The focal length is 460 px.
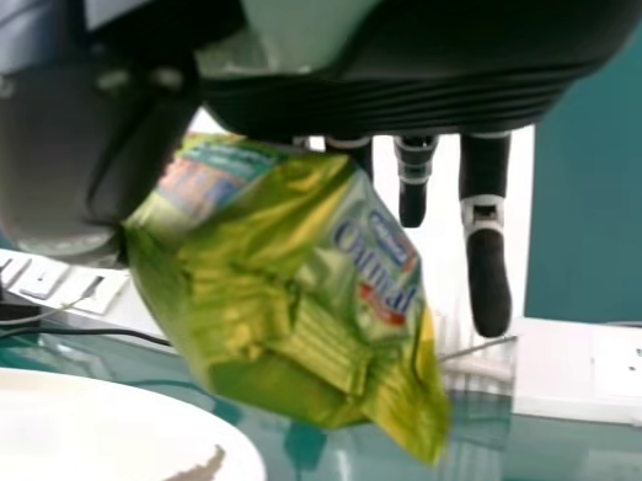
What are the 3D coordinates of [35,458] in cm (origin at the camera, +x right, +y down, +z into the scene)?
(-16.3, 11.8, 21.5)

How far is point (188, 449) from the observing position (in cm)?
26.1

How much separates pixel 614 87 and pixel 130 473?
62.4 centimetres

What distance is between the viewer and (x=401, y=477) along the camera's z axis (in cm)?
26.6

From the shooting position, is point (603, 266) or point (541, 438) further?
point (603, 266)

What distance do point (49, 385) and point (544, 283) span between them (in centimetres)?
51.6

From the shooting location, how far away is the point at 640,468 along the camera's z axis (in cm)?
25.7

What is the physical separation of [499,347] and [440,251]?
0.457 ft

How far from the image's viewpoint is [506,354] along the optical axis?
0.50 m

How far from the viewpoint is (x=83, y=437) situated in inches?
10.31

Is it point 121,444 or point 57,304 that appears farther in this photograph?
point 57,304

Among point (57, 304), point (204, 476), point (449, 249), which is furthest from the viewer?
point (57, 304)

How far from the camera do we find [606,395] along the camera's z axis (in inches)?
15.02

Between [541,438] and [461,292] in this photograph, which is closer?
[541,438]

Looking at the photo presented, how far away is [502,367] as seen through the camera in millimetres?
488

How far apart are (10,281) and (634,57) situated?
1.11 metres

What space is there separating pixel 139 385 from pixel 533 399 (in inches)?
15.41

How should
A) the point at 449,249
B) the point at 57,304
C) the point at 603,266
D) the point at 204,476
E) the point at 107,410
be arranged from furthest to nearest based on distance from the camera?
the point at 57,304
the point at 449,249
the point at 603,266
the point at 107,410
the point at 204,476

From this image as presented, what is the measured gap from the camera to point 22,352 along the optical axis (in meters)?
0.48

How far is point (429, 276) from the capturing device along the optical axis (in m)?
0.57

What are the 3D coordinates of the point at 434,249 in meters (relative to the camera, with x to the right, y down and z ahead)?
(0.142, 0.010, 0.567)

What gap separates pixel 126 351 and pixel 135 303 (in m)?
0.12

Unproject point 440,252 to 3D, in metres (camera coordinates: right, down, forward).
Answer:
(0.149, 0.015, 0.563)
